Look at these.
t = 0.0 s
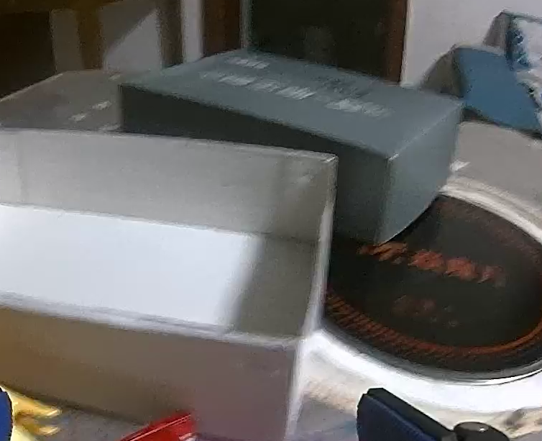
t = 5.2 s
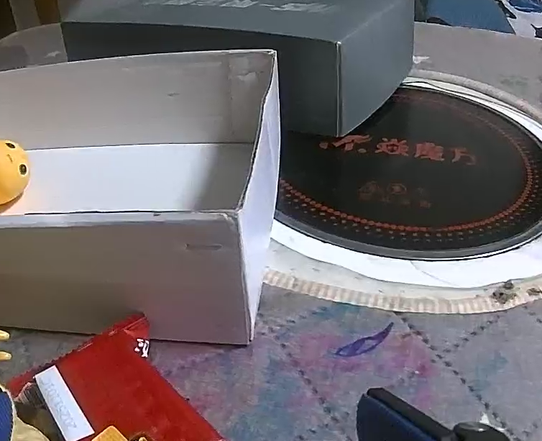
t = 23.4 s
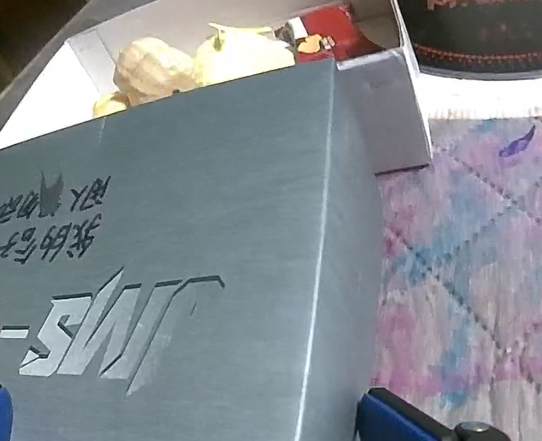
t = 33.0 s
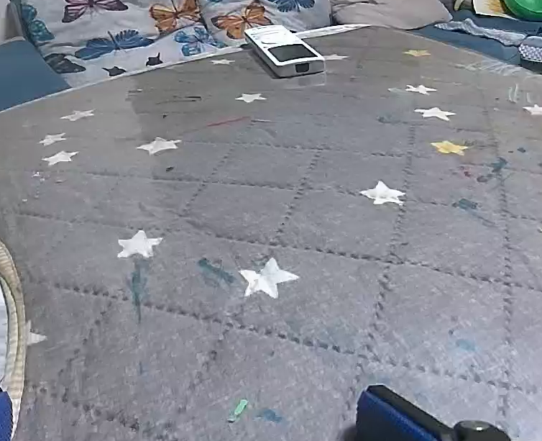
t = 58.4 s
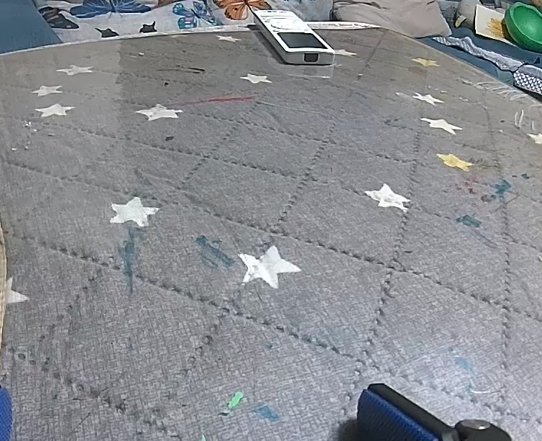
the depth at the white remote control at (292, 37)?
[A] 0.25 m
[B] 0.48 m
B
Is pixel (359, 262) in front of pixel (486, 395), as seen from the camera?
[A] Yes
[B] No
B
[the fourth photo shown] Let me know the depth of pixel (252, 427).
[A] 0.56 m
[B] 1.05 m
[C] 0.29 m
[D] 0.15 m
D
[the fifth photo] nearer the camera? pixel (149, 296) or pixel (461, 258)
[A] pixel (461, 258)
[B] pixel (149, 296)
B
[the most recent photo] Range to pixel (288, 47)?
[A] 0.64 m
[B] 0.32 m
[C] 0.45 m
C
